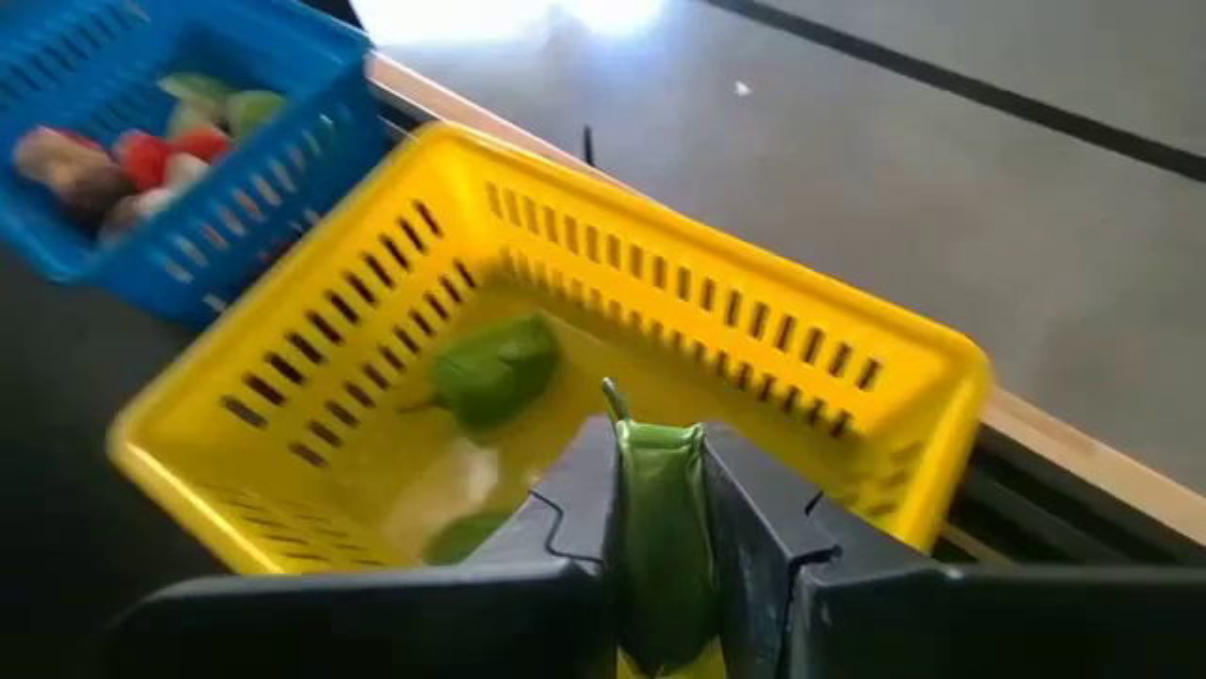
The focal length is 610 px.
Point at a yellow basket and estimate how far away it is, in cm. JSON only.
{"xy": [798, 336], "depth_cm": 14.5}
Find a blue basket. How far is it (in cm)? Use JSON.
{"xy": [89, 49], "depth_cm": 25.0}
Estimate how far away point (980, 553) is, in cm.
15.3
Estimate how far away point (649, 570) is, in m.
0.08
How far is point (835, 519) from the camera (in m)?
0.07
